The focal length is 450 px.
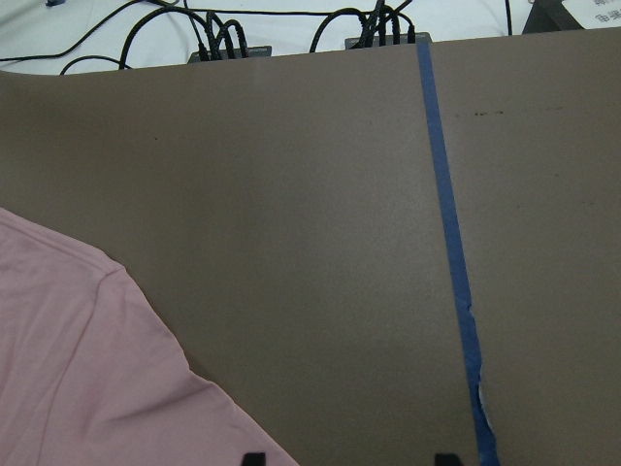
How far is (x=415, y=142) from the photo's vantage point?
33.0 centimetres

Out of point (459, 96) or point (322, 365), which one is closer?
point (322, 365)

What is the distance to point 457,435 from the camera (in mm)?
243

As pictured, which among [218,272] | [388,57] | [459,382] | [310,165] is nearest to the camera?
[459,382]

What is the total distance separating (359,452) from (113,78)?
35.1cm

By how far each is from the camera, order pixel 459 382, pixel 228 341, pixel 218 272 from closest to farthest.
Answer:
1. pixel 459 382
2. pixel 228 341
3. pixel 218 272

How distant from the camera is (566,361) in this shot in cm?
25.4

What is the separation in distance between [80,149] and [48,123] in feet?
0.144

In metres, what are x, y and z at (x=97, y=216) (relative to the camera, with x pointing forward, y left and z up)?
(0.326, 0.156, 0.011)

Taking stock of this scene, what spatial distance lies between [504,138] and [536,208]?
59 millimetres

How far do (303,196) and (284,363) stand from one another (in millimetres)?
116

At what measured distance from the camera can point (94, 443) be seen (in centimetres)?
25.6

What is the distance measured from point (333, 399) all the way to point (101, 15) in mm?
584

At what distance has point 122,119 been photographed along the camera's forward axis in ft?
1.197

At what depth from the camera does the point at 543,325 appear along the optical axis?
26.4 cm

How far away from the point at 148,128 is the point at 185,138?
3.4 centimetres

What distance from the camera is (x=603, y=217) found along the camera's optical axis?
29.1 cm

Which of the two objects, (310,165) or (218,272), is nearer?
(218,272)

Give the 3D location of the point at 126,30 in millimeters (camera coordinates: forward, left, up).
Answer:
(572, 236, 257)

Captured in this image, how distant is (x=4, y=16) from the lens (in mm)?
607

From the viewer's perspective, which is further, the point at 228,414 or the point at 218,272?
the point at 218,272

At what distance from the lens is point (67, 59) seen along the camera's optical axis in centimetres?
55.9

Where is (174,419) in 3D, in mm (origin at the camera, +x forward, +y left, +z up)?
(259, 79, -109)
